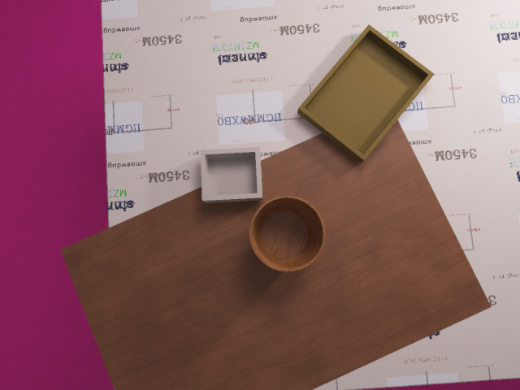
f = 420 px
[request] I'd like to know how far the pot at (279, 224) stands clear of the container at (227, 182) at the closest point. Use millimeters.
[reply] 18
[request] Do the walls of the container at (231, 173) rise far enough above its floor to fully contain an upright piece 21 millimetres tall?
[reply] yep
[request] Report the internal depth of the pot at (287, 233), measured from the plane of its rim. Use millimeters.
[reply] 78
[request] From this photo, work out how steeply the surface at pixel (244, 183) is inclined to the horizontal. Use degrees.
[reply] 0
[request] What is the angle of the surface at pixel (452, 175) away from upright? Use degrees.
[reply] 90
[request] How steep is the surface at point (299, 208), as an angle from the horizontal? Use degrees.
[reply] 79
